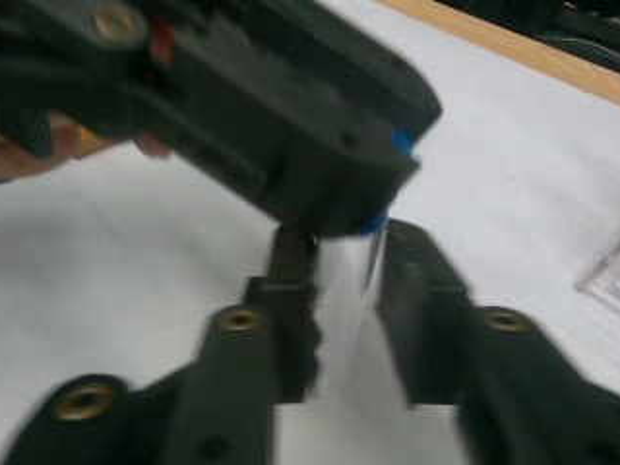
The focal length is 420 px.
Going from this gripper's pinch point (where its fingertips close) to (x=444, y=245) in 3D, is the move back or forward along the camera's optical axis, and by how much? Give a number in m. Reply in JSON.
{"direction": "forward", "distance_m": 0.149}

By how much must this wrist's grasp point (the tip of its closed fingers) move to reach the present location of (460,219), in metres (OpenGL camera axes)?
(0.090, 0.015, -0.162)

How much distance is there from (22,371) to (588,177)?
1.218 feet

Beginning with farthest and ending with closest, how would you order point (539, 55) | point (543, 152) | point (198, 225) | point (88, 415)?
point (539, 55) > point (543, 152) > point (198, 225) > point (88, 415)

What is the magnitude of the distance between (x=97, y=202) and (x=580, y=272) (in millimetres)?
307

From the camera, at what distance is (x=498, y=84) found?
376mm

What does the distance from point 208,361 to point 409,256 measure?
4.6cm

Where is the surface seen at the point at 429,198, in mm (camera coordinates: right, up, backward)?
(81, 23, -286)

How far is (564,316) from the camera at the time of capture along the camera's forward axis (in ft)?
0.757

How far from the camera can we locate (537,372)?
0.059 metres

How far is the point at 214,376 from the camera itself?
0.188 feet

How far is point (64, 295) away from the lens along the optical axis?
0.770ft

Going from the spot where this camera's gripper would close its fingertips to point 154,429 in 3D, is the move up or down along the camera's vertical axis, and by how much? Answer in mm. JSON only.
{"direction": "down", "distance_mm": 22}

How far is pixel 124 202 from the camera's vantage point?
28.1 cm

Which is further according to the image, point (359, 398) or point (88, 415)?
point (359, 398)

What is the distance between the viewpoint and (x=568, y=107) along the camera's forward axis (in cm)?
35.4

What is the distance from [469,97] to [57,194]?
0.332 meters

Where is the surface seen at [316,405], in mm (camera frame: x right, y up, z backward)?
(3, -82, -200)

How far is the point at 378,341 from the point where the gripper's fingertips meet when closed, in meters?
0.123

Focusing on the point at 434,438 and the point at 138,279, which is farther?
the point at 138,279

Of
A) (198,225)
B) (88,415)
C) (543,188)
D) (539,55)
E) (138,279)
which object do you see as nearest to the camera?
(88,415)

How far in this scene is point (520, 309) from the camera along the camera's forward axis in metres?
0.234

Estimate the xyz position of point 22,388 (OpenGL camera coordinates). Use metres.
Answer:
(-0.139, -0.076, -0.201)

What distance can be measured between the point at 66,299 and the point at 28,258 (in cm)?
4.4

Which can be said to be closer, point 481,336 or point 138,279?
point 481,336

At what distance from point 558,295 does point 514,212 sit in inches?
2.51

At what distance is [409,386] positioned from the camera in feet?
0.270
